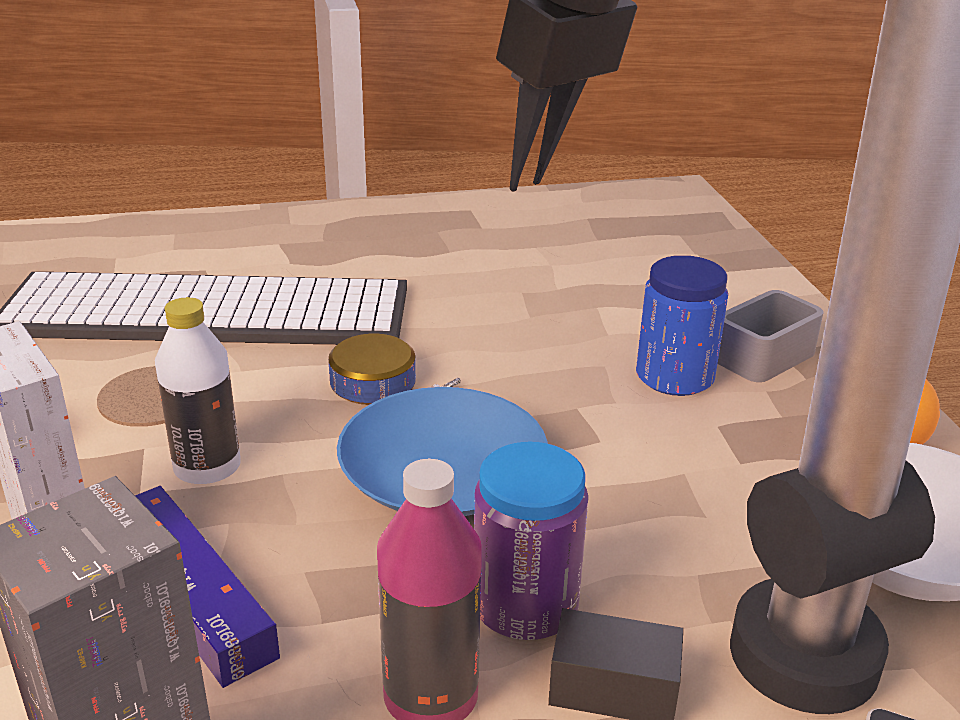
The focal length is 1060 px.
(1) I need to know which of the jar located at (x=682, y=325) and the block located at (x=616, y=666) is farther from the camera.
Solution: The jar
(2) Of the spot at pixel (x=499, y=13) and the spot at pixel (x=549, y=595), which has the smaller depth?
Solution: The spot at pixel (x=549, y=595)
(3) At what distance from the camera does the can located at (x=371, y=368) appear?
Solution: 1.010 m
